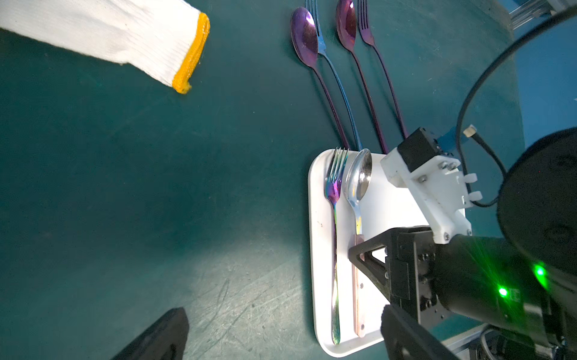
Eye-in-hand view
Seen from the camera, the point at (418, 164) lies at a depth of 17.7 cm.
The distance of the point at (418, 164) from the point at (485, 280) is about 9.0 cm.
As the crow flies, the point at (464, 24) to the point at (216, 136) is 56.6 cm.
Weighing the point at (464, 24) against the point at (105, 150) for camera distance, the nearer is the point at (105, 150).
